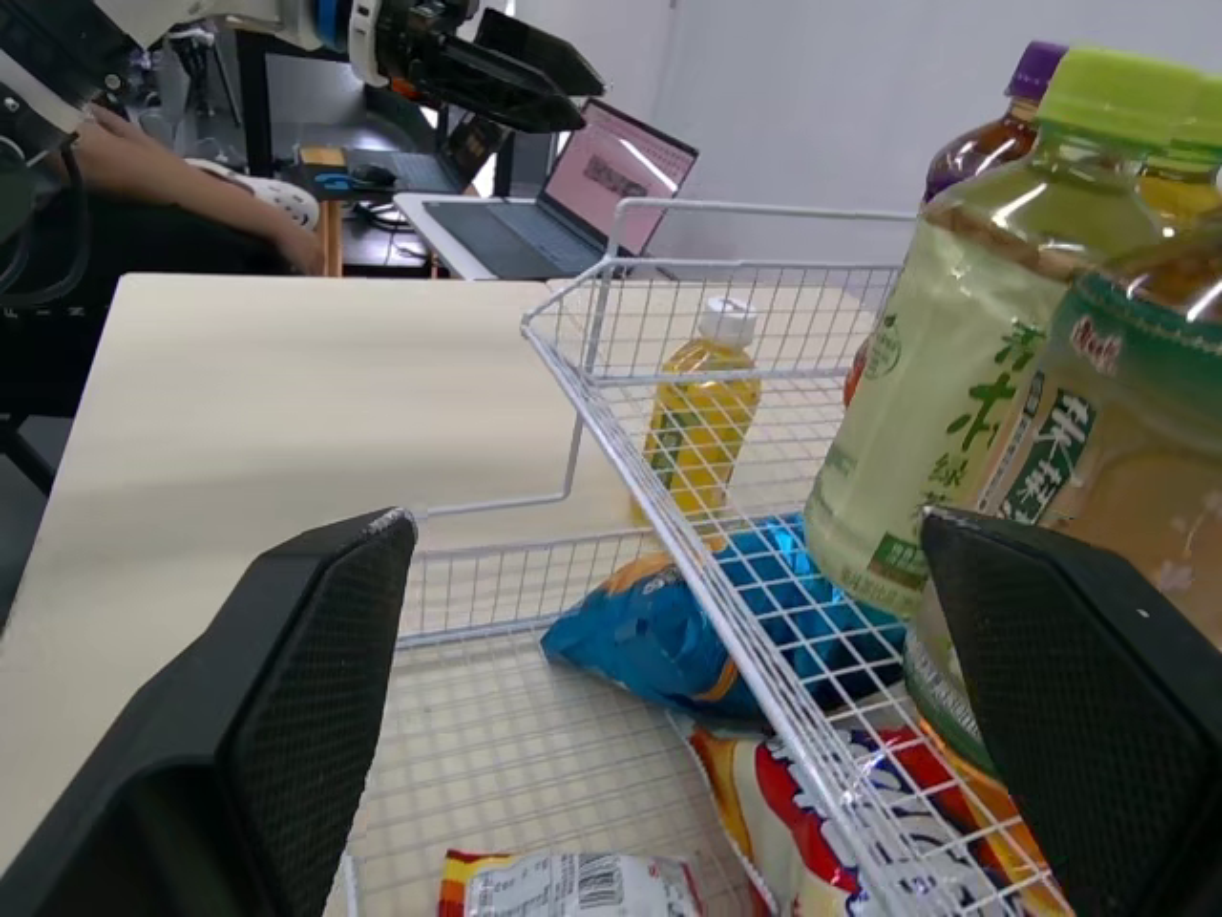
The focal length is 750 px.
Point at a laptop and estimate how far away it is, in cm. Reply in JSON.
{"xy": [548, 237], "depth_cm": 120.2}
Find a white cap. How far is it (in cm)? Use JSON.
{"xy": [728, 319], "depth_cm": 38.9}
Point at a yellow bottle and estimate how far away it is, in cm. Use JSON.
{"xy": [701, 419], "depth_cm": 39.8}
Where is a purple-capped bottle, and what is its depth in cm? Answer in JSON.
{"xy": [999, 142], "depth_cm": 25.4}
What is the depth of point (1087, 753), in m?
0.068
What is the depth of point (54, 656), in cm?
32.0
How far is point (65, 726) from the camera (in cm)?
29.5
